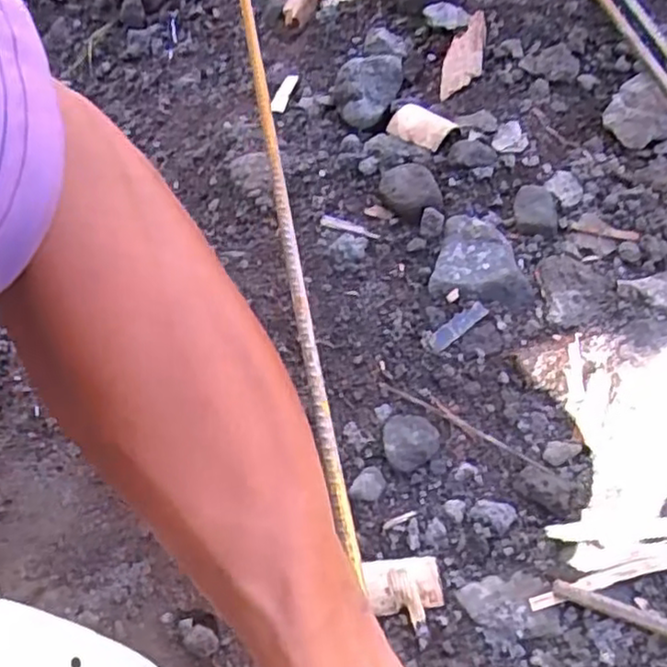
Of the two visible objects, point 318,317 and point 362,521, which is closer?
point 362,521

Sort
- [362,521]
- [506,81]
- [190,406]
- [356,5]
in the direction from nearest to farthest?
[190,406] → [362,521] → [506,81] → [356,5]

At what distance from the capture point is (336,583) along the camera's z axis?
0.257 meters

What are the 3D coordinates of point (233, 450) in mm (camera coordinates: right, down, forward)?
(-33, 39, 236)

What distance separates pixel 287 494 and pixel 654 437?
0.367 m

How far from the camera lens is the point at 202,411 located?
0.228 metres

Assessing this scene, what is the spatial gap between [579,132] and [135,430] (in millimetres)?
572

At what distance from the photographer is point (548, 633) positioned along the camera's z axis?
0.452 meters

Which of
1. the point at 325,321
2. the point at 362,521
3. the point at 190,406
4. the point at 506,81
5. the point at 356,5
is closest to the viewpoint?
the point at 190,406

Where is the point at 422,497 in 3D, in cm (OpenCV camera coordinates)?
(6.4, 11.8, 51.1)

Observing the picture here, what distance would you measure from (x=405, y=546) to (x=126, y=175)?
0.353 meters

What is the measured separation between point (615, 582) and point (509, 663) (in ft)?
0.288

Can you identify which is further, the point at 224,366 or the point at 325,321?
the point at 325,321

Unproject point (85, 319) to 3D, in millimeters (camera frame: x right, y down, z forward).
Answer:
(-74, -4, 213)

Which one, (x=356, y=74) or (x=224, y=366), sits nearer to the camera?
(x=224, y=366)

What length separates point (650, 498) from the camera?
0.495m

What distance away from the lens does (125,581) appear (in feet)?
1.640

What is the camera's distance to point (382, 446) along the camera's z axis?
1.713 ft

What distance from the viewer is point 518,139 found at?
0.666m

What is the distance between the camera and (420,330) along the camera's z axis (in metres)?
0.572

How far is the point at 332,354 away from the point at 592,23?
1.444 feet

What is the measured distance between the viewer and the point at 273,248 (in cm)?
63.3

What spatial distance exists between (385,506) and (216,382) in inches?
12.27
